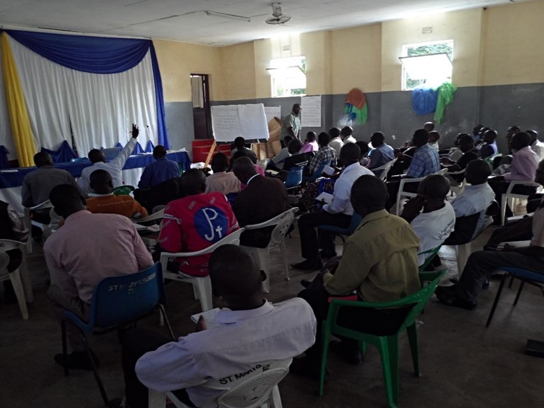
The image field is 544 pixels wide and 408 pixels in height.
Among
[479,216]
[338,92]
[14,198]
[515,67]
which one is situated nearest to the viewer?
[479,216]

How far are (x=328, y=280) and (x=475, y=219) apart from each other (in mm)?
1813

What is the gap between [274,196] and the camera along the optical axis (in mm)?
3536

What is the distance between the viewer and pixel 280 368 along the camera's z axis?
1496mm

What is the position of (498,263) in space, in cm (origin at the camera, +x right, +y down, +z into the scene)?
(151, 40, 294)

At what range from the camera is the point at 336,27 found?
972 cm

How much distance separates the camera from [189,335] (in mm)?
1387

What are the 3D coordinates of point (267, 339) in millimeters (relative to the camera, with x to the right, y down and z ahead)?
(-14, 444, 1423)

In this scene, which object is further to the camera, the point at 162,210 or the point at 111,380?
the point at 162,210

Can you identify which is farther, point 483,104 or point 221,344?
point 483,104

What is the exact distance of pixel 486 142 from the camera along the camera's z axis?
6709 millimetres

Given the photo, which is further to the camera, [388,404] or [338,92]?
[338,92]

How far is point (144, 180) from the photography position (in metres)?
5.29

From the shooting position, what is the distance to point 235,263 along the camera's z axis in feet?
4.88

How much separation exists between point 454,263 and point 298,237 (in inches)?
69.3

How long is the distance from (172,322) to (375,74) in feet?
26.6

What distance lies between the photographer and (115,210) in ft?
11.2

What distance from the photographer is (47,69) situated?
7.95 meters

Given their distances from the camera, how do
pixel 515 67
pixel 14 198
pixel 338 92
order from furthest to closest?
1. pixel 338 92
2. pixel 515 67
3. pixel 14 198

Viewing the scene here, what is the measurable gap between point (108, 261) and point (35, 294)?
2088mm

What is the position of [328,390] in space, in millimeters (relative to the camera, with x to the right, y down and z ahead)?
(305, 1013, 2358)

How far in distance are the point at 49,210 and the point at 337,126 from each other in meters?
7.26

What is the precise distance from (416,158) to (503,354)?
2.98 metres
